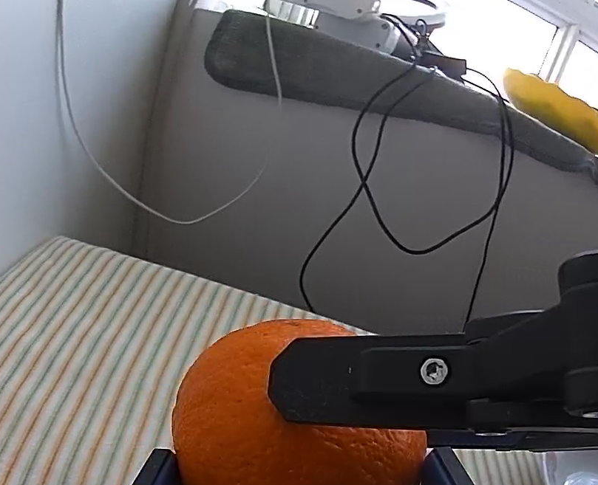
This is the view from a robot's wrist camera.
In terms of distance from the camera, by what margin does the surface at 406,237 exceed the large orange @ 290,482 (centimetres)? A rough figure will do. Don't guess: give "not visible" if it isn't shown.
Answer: ~42 centimeters
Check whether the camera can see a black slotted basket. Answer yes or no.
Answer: No
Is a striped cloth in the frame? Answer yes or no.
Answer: Yes
